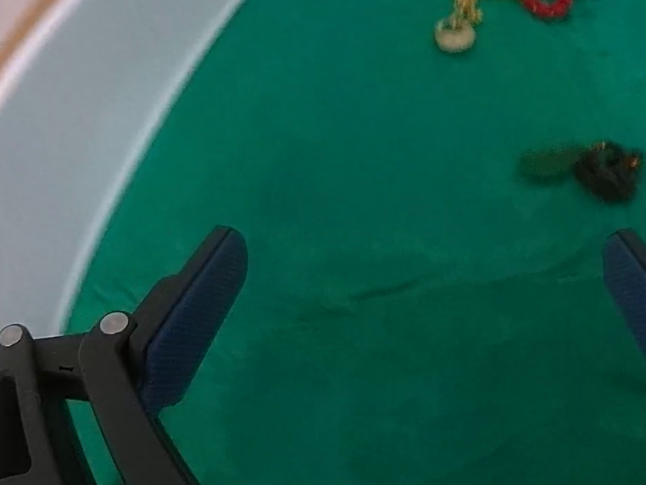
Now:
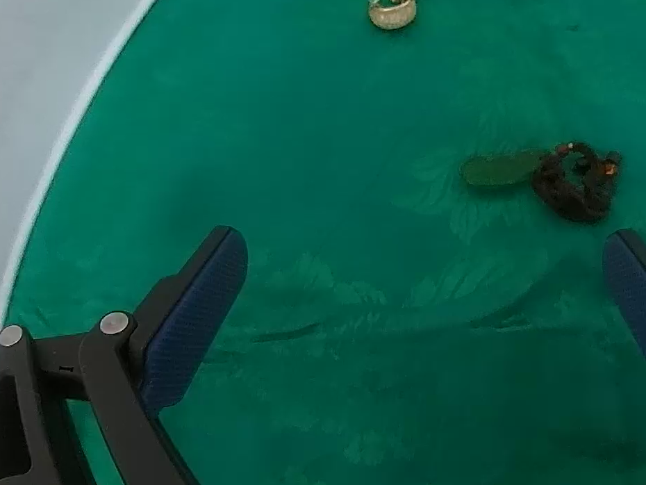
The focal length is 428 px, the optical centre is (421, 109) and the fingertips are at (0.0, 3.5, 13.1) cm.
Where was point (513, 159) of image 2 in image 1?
[558, 154]
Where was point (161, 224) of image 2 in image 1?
[254, 207]
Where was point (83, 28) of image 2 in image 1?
[168, 38]
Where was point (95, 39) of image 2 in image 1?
[173, 52]
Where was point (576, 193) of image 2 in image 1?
[611, 179]
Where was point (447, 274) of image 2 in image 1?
[513, 241]
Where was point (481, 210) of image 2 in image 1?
[536, 193]
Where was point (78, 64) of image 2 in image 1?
[158, 73]
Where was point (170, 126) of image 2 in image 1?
[258, 126]
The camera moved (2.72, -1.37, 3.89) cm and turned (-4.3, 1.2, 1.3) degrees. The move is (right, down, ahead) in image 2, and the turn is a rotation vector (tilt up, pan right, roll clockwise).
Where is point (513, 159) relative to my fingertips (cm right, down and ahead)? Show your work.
Same point in image 1: (558, 154)
Lens distortion: small
Without the rotation = (558, 154) rotated by (4.3, -1.2, -1.3) degrees = (548, 119)
Disparity in y = 119 − 159 = -40 px
Pixels from centre = 119 − 109 = 10 px
Depth = (focal length × move down − pixels from centre × move ahead) / disparity = (428 × (-1.37) − 10 × 3.89) / (-40) = (-586.36 − 38.9) / (-40) = -625.26 / (-40) = 15.6 cm
Right of the camera = (x − centre x) × depth / focal length = (513 − 421) × 15.6 / 428 = 3.4 cm
Down from the camera = (y − centre y) × depth / focal length = (159 − 109) × 15.6 / 428 = 1.8 cm
From the fingertips = (right, down, depth) − fingertips = (3.4, 1.8, 15.6) − (0.0, 3.5, 13.1) = (3.4, -1.7, 2.5) cm
Between the fingers? no
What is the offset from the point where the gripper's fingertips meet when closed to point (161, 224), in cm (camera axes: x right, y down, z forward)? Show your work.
Same point in image 1: (254, 207)
Lens distortion: too large to triangulate
Depth by eye ≈ 14.9 cm
Right of the camera ≈ -10.8 cm
Down from the camera ≈ 4.8 cm
From the fingertips = (right, down, depth) − fingertips = (-10.8, 4.8, 14.9) − (0.0, 3.5, 13.1) = (-10.8, 1.3, 1.8) cm
Between the fingers? no
